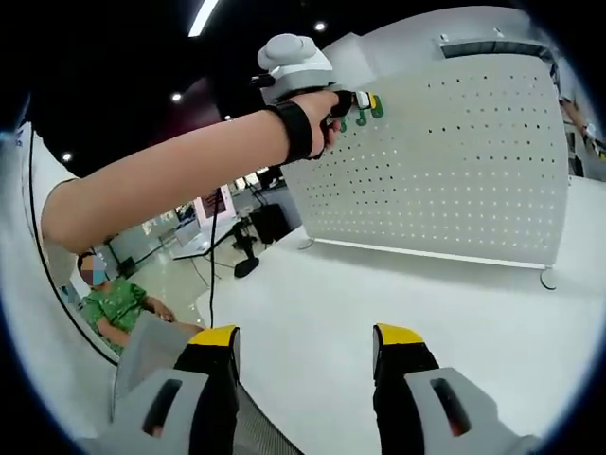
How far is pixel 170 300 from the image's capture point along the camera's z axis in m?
2.479

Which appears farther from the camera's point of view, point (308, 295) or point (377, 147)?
point (308, 295)

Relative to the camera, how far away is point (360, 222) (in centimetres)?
48.2

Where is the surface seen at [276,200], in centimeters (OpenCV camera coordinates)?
(-41.1, -47.7, 274.8)

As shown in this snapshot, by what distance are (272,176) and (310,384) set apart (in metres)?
2.941

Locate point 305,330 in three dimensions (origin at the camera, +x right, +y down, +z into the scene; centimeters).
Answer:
(-0.2, 17.4, 33.4)

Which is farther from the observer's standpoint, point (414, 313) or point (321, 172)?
point (321, 172)

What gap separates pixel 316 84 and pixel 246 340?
1.431ft

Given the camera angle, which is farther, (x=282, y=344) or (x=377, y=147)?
(x=377, y=147)

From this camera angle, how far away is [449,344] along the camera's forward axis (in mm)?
193

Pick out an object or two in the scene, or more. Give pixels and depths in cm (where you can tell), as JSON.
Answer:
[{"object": "green hooks", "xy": [377, 108]}, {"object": "white table", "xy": [379, 284], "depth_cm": 36.9}]

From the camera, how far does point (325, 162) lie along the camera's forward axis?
45.8cm

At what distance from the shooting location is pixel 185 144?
117mm

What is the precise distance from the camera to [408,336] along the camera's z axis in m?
0.084

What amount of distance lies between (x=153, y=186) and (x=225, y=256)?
3.458 m

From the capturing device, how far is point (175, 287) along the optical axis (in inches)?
109.46

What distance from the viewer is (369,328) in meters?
0.287

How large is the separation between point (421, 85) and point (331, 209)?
0.378 metres
